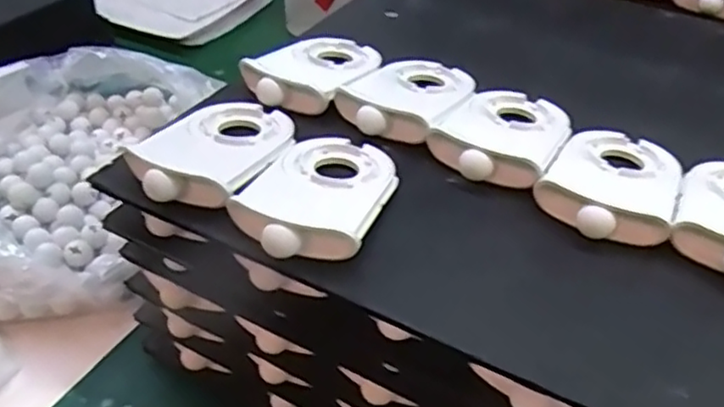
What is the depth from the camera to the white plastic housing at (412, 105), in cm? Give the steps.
Opposite edges: (336, 92), (473, 92)
Real size parallel to the image plane ≈ 7.5 cm
Apparent size = 473 − 336 = 137 px
Focal length ≈ 680 px
Distance from the camera = focal length × real size / apparent size = 680 × 7.5 / 137 = 37.2 cm
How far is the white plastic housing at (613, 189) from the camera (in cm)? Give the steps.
Opposite edges: (532, 187), (680, 187)
Real size parallel to the image plane ≈ 7.0 cm
Apparent size = 680 − 532 = 148 px
Distance from the camera = focal length × real size / apparent size = 680 × 7.0 / 148 = 32.2 cm
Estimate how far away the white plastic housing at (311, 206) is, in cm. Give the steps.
Opposite edges: (229, 199), (389, 199)
Real size parallel to the image plane ≈ 7.2 cm
Apparent size = 389 − 229 = 160 px
Distance from the camera = focal length × real size / apparent size = 680 × 7.2 / 160 = 30.6 cm
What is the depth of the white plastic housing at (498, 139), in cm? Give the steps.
Opposite edges: (426, 138), (568, 138)
Real size parallel to the image plane ≈ 7.2 cm
Apparent size = 568 − 426 = 142 px
Distance from the camera = focal length × real size / apparent size = 680 × 7.2 / 142 = 34.5 cm
